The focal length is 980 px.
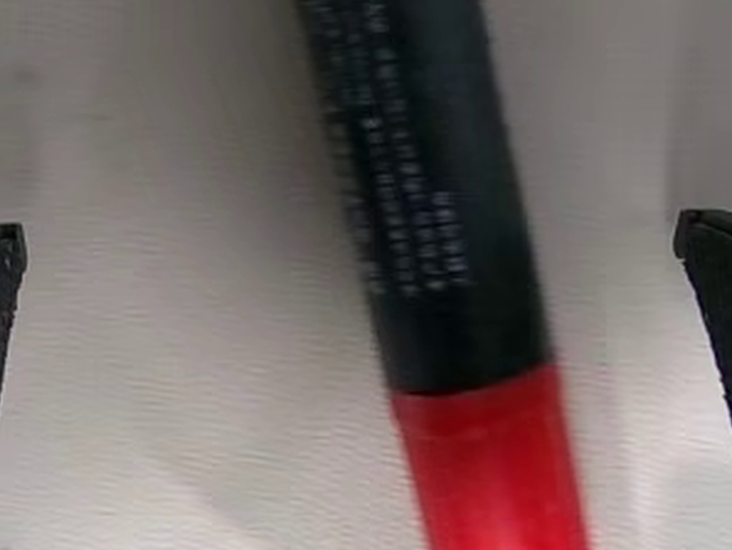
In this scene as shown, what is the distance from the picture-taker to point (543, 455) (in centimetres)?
10.1

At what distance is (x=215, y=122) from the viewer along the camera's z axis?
0.331ft

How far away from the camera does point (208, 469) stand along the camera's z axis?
4.54 inches

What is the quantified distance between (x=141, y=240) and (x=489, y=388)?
40 mm

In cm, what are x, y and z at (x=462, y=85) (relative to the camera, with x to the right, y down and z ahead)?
(0.9, -1.7, 8.8)

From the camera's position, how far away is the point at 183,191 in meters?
0.103

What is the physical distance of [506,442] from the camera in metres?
0.098

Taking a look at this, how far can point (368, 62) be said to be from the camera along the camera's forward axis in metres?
0.086

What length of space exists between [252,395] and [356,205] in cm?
3.0

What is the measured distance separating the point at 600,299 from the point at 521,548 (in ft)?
0.088

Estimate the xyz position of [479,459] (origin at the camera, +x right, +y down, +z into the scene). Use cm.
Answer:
(1.1, 1.8, 9.9)

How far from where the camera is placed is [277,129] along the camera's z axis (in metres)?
0.101

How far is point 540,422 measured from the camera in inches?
3.92

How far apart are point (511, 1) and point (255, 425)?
0.179ft

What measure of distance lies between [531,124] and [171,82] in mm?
38

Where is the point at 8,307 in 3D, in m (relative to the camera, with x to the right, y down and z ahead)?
(-0.034, 0.003, 0.091)

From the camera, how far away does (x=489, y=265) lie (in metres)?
0.093
